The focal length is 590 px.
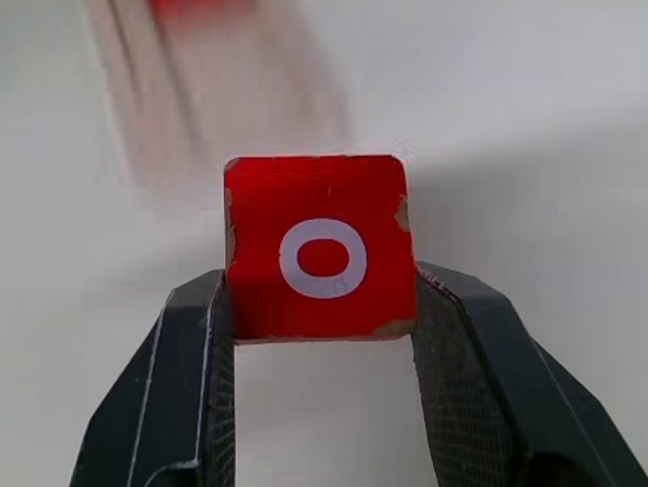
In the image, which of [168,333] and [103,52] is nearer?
[168,333]

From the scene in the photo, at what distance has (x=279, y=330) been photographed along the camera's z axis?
0.095 m

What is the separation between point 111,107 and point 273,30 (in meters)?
0.056

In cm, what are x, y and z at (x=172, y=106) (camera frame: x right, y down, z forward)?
(-4.4, -4.0, 16.8)

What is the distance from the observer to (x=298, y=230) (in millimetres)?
100

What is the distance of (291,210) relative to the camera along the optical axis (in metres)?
0.101

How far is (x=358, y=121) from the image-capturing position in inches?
6.71

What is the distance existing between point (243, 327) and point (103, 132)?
0.316ft

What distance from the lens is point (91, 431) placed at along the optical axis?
0.060 metres

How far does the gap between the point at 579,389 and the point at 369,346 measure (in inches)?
1.61

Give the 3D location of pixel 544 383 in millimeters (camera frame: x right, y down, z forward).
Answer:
(24, 15, 66)

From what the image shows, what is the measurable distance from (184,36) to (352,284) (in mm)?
117

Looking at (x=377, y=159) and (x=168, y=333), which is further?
(x=377, y=159)

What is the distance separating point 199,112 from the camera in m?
0.167

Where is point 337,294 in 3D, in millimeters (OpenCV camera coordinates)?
(2, 8, 97)

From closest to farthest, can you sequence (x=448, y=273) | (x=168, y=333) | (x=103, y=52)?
(x=168, y=333)
(x=448, y=273)
(x=103, y=52)

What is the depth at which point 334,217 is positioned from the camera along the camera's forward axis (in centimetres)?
10.2

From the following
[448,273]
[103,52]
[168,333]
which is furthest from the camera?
[103,52]

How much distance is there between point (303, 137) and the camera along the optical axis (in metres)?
0.166

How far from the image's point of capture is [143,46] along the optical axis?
0.176 meters
